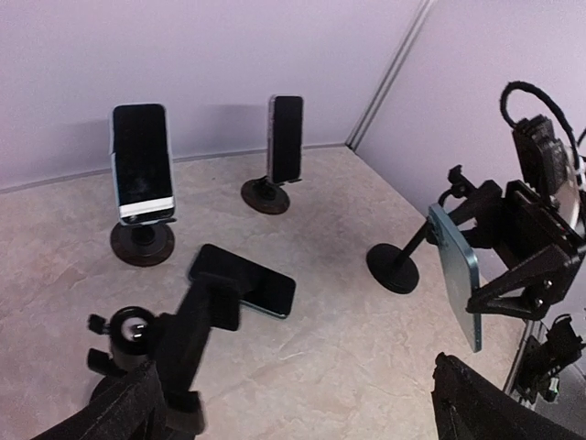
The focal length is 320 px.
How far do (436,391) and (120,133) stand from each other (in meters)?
0.39

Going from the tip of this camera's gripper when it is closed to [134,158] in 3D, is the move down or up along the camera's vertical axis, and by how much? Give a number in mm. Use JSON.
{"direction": "up", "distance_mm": 125}

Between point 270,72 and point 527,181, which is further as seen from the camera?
point 270,72

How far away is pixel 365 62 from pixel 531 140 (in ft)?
2.28

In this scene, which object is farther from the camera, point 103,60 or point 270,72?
point 270,72

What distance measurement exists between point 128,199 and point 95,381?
21.1 centimetres

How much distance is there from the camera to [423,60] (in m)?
0.77

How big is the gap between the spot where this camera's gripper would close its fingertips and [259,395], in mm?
281

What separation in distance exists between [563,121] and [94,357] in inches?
13.38

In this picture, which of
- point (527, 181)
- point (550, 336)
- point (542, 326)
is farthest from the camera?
point (542, 326)

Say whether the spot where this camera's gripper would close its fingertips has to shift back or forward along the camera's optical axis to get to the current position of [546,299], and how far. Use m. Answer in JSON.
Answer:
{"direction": "forward", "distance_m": 0.087}

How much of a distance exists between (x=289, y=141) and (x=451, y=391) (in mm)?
487

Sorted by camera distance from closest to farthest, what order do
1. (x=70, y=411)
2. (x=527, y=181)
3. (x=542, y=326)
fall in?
(x=527, y=181) → (x=70, y=411) → (x=542, y=326)

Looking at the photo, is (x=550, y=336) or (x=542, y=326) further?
(x=542, y=326)

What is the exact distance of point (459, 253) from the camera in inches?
7.69

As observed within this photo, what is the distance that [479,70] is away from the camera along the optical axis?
0.67m

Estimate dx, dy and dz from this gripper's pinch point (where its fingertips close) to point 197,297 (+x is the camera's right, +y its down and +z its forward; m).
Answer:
(-0.046, -0.015, 0.049)

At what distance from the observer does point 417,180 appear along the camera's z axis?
0.87m

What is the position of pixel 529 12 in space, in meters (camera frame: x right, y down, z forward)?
(0.570, -0.503, 0.519)

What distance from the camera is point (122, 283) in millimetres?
363

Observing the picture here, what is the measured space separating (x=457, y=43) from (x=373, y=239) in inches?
22.49

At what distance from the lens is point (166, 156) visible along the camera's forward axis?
14.63 inches

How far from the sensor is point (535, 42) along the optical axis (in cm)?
53.7

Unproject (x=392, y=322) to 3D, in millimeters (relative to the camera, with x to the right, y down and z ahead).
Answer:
(159, 164, 490)

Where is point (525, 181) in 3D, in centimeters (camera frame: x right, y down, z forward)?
(17.4, -3.0, 19.9)

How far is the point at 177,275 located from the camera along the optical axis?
1.339ft

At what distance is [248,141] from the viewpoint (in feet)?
2.32
